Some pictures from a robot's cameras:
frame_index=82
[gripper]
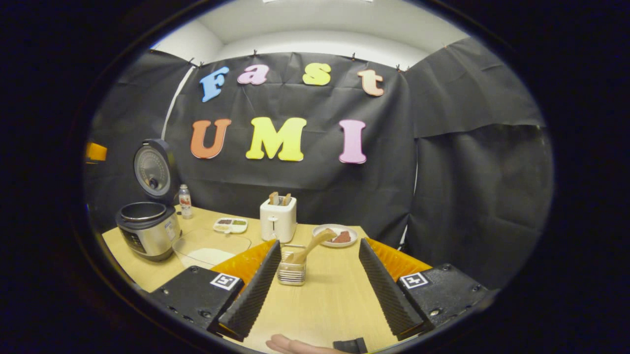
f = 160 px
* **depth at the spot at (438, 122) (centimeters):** 68.6
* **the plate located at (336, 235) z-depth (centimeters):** 32.3
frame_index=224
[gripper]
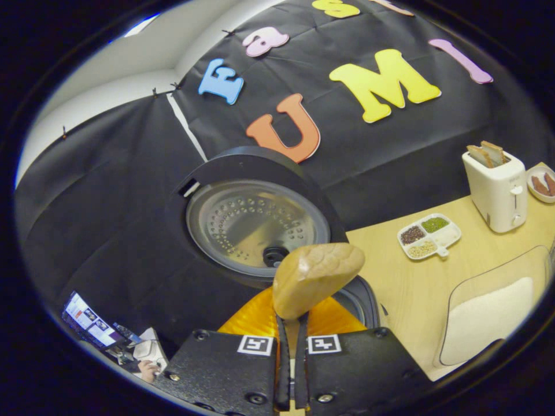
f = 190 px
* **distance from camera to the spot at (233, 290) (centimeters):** 90.8
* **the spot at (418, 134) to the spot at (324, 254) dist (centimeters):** 72.6
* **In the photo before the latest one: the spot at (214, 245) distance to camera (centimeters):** 44.1
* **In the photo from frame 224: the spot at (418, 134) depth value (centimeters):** 48.9
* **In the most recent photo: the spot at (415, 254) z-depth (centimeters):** 35.8
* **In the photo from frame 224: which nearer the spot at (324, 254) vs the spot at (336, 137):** spot at (324, 254)
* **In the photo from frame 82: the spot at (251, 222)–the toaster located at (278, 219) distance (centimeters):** 26.8
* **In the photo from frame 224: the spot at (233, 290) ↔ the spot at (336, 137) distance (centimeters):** 97.7
